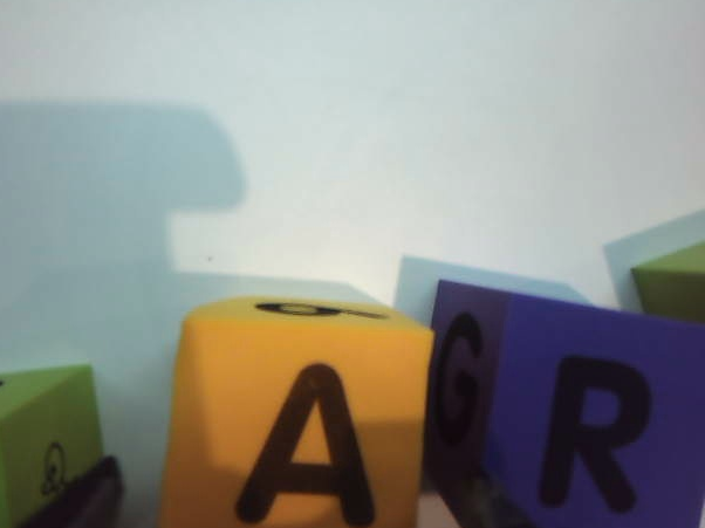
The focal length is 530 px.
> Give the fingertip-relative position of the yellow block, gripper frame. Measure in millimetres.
right by 1 / up by 2 / forward by 10
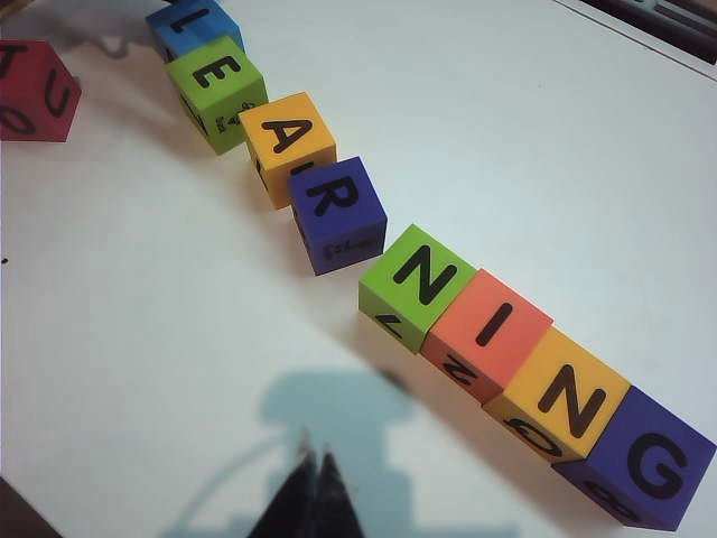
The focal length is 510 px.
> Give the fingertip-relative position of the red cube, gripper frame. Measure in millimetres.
left by 227 / up by 1 / forward by 305
